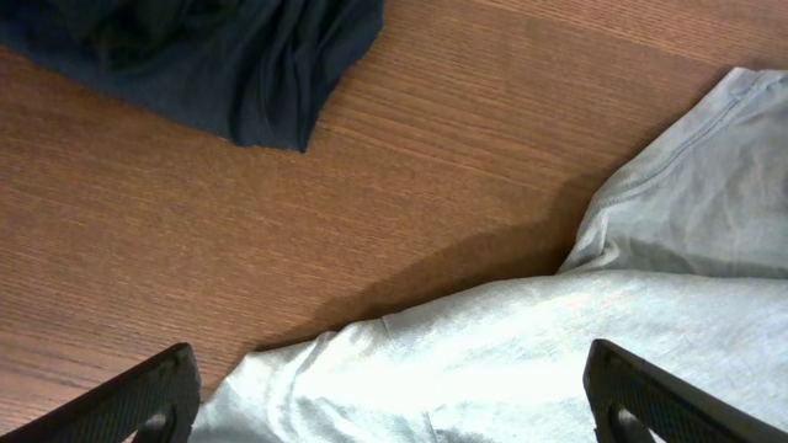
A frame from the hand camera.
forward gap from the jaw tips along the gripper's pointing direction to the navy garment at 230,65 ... 14 centimetres
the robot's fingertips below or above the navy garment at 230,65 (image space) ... below
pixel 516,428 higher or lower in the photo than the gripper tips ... lower
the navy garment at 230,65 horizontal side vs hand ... left
